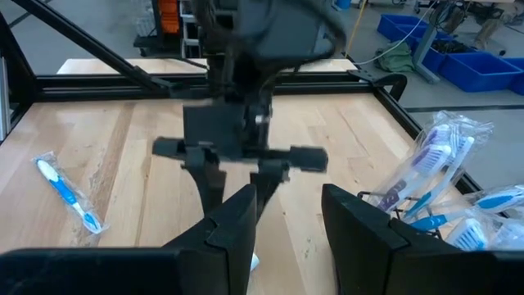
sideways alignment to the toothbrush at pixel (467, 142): Right 0.15 metres.
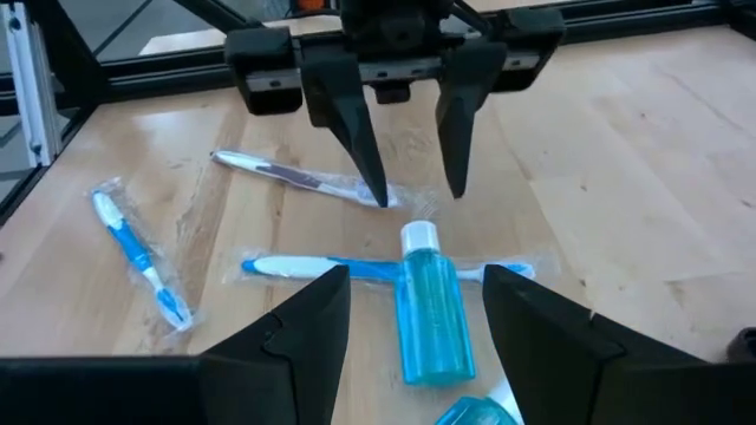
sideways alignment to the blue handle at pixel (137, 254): Left 0.18 metres.
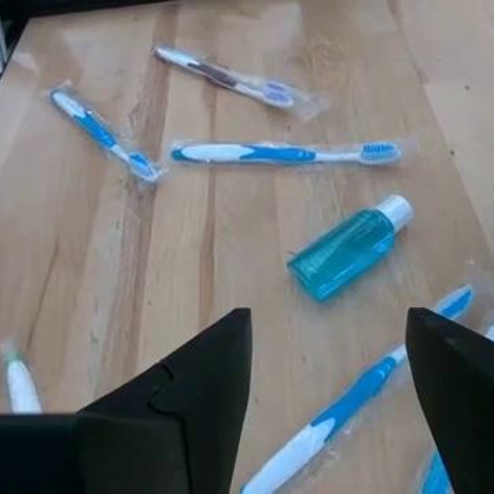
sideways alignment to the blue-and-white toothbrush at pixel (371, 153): Right 0.05 metres.
